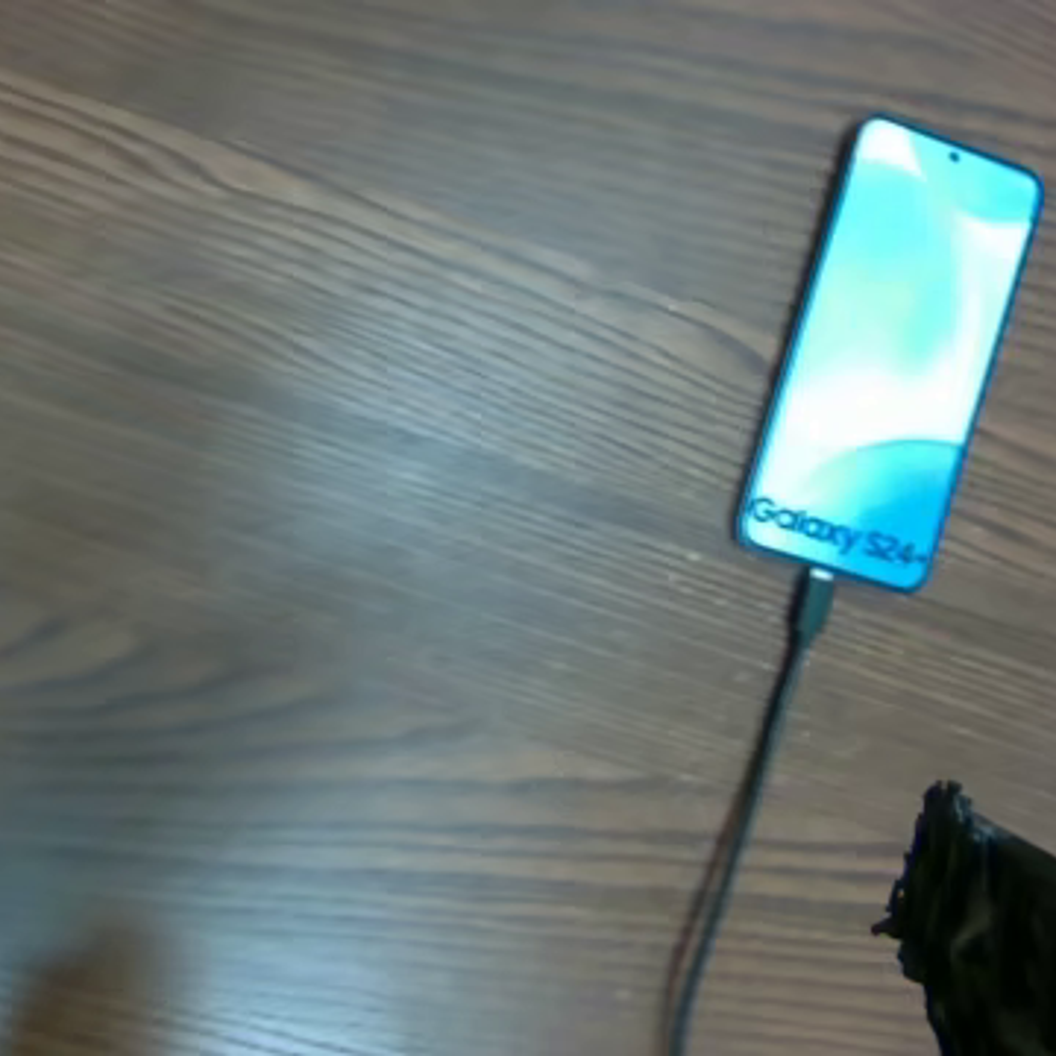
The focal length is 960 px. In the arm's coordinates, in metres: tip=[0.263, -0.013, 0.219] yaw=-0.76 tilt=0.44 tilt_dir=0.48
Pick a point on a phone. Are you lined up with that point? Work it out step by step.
Phone: pixel (852, 479)
Going straight down, the gripper lands at: (284, 599)
Gap right in the picture ≈ 0.200 m
Gap up in the picture ≈ 0.042 m
Picture right, in the arm's axes = (cos(yaw), sin(yaw)) = (cos(-0.76), sin(-0.76)) = (0.725, -0.689)
Picture up, in the arm's axes = (-sin(yaw), cos(yaw)) = (0.689, 0.725)
Move = gap right × picture right + gap up × picture up = 0.200 × (0.725, -0.689) + 0.042 × (0.689, 0.725) = (0.174, -0.107) m
Goal = tip + move = (0.263, -0.013) + (0.174, -0.107) = (0.437, -0.120) m
Distance to move = √(0.174² + (-0.107)²) = 0.204 m
Lined up (within 0.02 m)? 0.204 ≥ 0.02, so no
